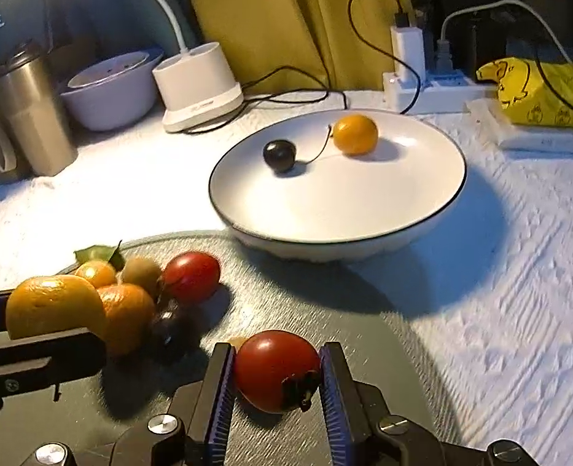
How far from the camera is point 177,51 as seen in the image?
434mm

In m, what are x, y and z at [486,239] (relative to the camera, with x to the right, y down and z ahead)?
(0.124, 0.003, 0.212)

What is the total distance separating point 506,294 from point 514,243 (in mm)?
42

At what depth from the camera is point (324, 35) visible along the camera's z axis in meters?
0.40

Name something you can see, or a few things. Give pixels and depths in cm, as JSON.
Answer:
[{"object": "dark fruit", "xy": [174, 324], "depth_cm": 17.3}, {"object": "lit desk lamp", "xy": [196, 95], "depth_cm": 43.6}, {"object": "power strip", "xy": [435, 89], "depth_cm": 34.1}, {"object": "steel tumbler", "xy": [30, 117], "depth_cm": 34.8}, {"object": "red tomato", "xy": [276, 370], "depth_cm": 10.1}, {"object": "lilac bowl", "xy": [110, 92], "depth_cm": 40.5}]

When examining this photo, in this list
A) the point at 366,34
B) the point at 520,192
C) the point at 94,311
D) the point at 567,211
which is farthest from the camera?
the point at 366,34

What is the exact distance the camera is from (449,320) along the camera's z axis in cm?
17.5

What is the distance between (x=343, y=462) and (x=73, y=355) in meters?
0.10

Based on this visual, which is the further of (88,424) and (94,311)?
(88,424)

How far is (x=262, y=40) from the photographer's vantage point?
0.42 metres

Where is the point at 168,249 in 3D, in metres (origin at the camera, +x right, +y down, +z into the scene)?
(-0.082, 0.011, 0.255)

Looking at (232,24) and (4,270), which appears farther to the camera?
(232,24)

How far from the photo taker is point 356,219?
0.24m

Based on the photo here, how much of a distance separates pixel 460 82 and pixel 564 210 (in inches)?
7.47

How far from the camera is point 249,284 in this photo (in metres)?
0.22

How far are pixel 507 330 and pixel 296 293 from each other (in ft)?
0.38

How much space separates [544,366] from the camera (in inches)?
5.55

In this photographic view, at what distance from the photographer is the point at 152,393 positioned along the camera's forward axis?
0.17 metres
